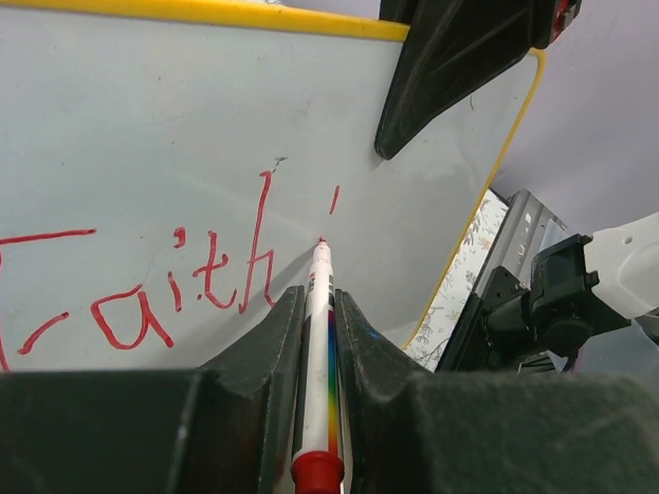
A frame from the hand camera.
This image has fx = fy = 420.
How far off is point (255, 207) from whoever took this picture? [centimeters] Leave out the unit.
16.2
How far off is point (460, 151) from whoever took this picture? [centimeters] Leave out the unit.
25.6
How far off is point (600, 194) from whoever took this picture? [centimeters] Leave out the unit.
61.4
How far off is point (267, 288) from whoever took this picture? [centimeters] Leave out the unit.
19.7
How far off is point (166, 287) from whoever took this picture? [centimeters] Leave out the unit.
15.3
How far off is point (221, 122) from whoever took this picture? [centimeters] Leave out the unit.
13.1
